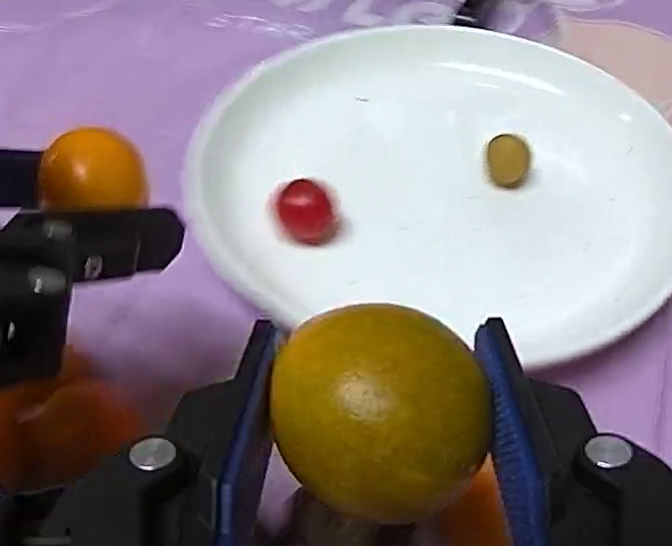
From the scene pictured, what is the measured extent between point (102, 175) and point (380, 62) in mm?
258

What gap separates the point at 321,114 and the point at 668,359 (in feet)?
0.786

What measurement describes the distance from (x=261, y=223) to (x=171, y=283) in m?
0.054

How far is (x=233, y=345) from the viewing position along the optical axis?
264mm

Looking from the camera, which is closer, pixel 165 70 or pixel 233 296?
pixel 233 296

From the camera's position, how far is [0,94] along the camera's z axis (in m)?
0.398

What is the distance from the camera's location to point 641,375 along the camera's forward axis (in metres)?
0.238

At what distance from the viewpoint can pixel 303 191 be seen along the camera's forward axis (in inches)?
11.03

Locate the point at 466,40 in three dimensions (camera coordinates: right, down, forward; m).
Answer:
(0.084, -0.150, 0.371)

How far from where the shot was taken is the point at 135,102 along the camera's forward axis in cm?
38.2

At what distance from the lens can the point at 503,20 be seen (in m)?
0.442

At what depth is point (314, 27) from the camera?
0.426 m

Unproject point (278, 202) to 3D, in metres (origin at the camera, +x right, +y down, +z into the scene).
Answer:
(-0.027, -0.033, 0.284)

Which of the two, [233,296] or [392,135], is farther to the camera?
[392,135]

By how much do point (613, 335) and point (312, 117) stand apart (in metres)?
0.222

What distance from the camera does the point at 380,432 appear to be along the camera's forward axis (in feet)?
0.309

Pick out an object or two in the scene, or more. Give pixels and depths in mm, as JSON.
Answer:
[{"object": "yellower orange", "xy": [382, 414], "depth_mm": 94}]

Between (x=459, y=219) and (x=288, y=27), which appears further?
(x=288, y=27)
